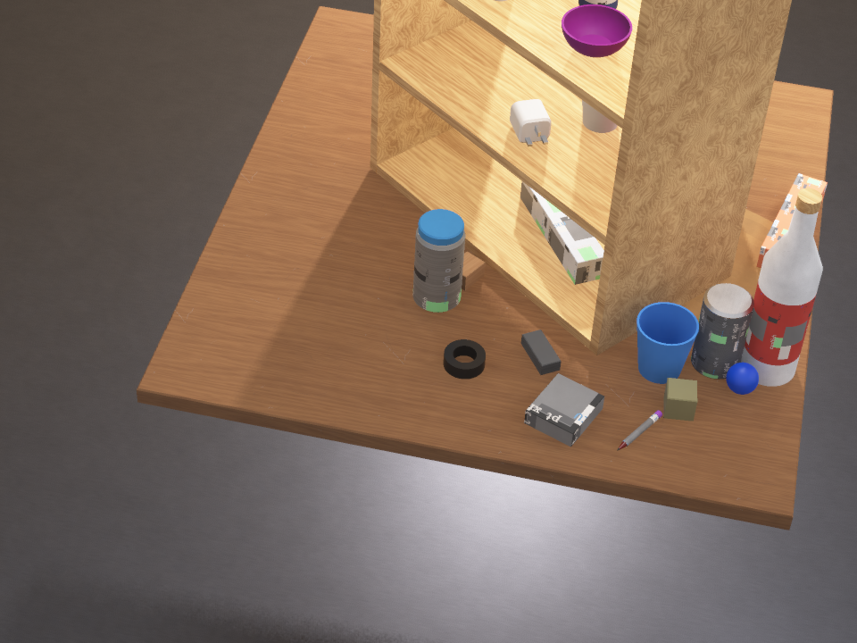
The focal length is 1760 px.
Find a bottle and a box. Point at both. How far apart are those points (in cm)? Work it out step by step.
Bottle: pixel (786, 296), depth ~ 224.1 cm
Box: pixel (564, 410), depth ~ 227.1 cm
Gap across the image ~ 31.6 cm
Depth gap = 227.1 - 224.1 = 3.0 cm
Distance = sqrt(gap across the image**2 + depth gap**2) = sqrt(31.6**2 + 3.0**2) = 31.7 cm
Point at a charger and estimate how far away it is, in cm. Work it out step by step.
Position in the image: (530, 121)
Edge pixels: (528, 100), (533, 141)
Size in pixels = sqrt((533 - 528)**2 + (141 - 100)**2) = 41 px
True size ~ 5.7 cm
Depth = focal length * true size / size in pixels = 1760 * 5.7 / 41 = 244.7 cm
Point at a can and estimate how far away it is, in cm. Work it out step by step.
Position in the image: (721, 329)
Edge pixels: (711, 378), (732, 284)
Size in pixels = sqrt((732 - 711)**2 + (378 - 284)**2) = 96 px
True size ~ 13.3 cm
Depth = focal length * true size / size in pixels = 1760 * 13.3 / 96 = 243.8 cm
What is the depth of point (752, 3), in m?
2.122
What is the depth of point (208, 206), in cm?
357.7
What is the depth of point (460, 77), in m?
2.475
